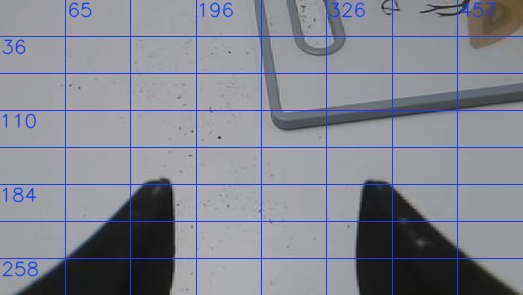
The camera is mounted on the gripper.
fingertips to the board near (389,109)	11.2 inches
